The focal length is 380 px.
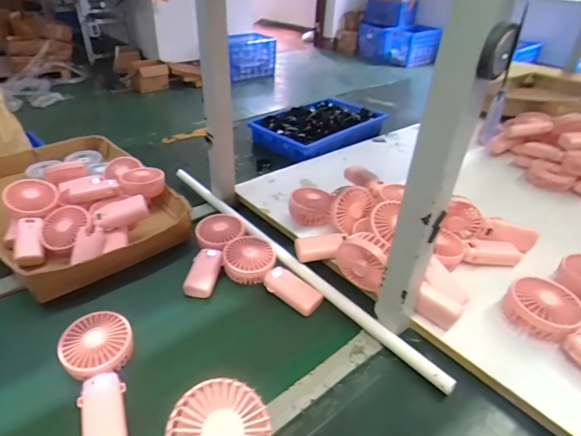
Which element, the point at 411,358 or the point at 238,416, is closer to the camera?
the point at 238,416

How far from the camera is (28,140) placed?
67.75 inches

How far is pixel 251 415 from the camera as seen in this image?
0.32 metres

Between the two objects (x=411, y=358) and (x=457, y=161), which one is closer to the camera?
(x=457, y=161)

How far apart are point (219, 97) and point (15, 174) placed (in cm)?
56.3

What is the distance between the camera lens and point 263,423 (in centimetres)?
32.7

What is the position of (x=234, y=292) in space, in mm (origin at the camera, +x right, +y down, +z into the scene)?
(-93, 123, 618)

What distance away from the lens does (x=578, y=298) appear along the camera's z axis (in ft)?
1.80

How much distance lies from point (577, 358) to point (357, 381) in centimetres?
27.2

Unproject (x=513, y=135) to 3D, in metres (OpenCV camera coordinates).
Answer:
(0.563, -0.208, 1.007)

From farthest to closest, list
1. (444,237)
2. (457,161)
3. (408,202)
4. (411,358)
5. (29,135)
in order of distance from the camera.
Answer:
1. (29,135)
2. (444,237)
3. (411,358)
4. (408,202)
5. (457,161)

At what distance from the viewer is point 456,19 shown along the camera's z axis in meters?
0.32

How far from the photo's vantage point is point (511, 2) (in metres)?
0.31

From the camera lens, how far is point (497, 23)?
30.7 centimetres

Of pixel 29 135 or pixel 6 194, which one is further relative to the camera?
pixel 29 135

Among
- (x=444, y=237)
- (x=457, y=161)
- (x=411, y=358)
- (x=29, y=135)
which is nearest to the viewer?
(x=457, y=161)

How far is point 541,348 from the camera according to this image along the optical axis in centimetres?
52.3

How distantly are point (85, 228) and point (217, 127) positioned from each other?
29.7 centimetres

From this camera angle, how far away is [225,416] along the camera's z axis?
310mm

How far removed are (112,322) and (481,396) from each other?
488 millimetres

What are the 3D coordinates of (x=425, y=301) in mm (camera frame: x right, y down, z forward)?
(182, 114, 531)

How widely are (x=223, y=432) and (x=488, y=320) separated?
409 millimetres
